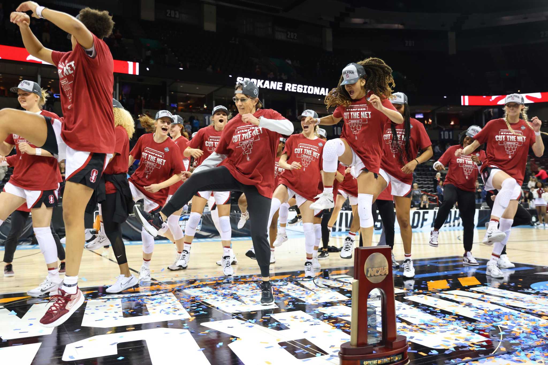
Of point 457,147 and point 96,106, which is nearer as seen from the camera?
point 96,106

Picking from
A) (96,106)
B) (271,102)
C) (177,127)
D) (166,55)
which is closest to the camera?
(96,106)

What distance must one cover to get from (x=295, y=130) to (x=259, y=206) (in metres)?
19.8

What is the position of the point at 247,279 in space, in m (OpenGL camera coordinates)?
(-0.28, -1.05, -4.49)

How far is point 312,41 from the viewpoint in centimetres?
2708

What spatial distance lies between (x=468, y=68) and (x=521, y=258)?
81.6ft

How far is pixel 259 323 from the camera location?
278cm

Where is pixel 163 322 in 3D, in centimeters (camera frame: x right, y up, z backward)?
(-74, -94, -281)

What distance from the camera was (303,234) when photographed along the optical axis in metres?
11.3

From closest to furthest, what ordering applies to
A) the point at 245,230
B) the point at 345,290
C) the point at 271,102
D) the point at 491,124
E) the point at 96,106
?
1. the point at 96,106
2. the point at 345,290
3. the point at 491,124
4. the point at 245,230
5. the point at 271,102

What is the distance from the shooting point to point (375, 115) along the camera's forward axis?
12.9ft

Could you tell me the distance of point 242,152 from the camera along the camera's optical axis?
364 centimetres

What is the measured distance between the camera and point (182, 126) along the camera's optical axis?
20.0 feet

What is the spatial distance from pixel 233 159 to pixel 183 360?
1.92m

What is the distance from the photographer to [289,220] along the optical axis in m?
9.73

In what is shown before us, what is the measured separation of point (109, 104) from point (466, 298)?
3.18 metres

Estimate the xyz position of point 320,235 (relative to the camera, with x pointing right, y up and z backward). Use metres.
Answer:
(0.59, -0.67, -5.28)

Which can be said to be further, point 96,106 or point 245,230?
point 245,230

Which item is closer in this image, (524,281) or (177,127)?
(524,281)

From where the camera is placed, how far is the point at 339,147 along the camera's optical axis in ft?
12.9

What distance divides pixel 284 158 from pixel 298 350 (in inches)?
131

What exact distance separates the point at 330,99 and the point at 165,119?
194 cm

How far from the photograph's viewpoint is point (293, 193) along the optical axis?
546cm
